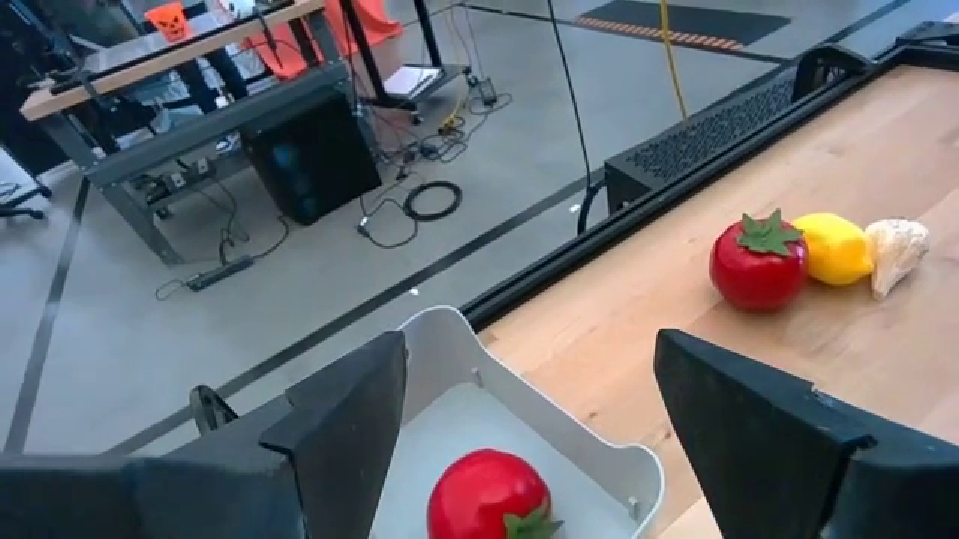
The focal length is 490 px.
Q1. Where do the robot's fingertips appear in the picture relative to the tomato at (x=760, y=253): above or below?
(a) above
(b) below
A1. b

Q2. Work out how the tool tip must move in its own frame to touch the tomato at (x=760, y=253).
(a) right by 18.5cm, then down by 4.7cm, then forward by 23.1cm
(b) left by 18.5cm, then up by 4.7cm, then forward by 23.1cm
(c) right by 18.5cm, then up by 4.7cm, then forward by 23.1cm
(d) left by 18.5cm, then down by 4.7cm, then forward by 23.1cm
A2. a

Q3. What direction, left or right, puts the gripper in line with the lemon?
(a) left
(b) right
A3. b

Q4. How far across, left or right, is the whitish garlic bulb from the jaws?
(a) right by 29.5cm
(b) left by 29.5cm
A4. a

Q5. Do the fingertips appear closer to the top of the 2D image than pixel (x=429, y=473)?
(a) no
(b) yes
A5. b

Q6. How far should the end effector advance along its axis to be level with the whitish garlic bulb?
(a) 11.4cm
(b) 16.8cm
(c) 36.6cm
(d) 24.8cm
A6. d

